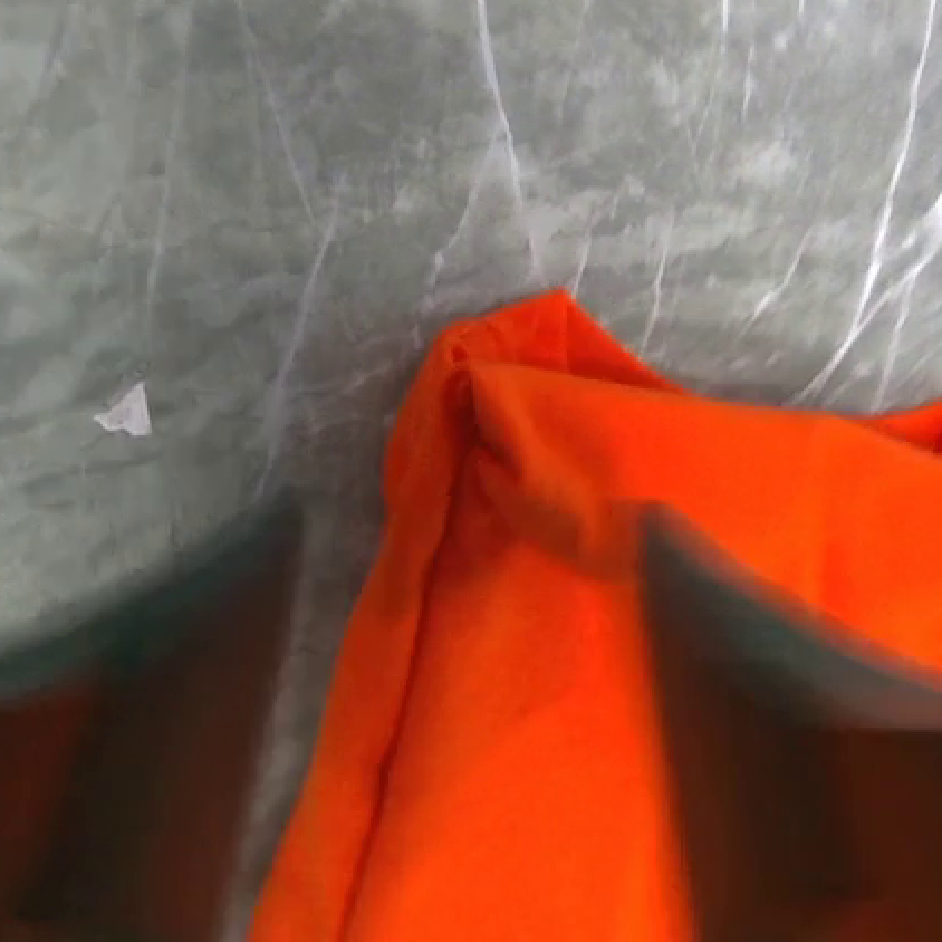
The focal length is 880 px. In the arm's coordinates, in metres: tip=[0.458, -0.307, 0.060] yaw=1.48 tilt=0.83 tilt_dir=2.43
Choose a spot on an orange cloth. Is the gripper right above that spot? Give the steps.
Orange cloth: pixel (483, 798)
Going straight down, the gripper lands at: (433, 495)
Error right in the picture ~ 0.009 m
Error up in the picture ~ -0.065 m
Picture right, in the arm's axes = (cos(yaw), sin(yaw)) = (cos(1.48), sin(1.48)) = (0.091, 0.996)
Picture up, in the arm's axes = (-sin(yaw), cos(yaw)) = (-0.996, 0.091)
Move = error right * picture right + error up * picture up = 0.009 * (0.091, 0.996) + (-0.065) * (-0.996, 0.091) = (0.066, 0.003) m
New position = tip + move = (0.458, -0.307) + (0.066, 0.003) = (0.524, -0.304) m
Length of the move = sqrt(0.066**2 + 0.003**2) = 0.066 m
Lined up (within 0.02 m)? 0.066 >= 0.02, so no
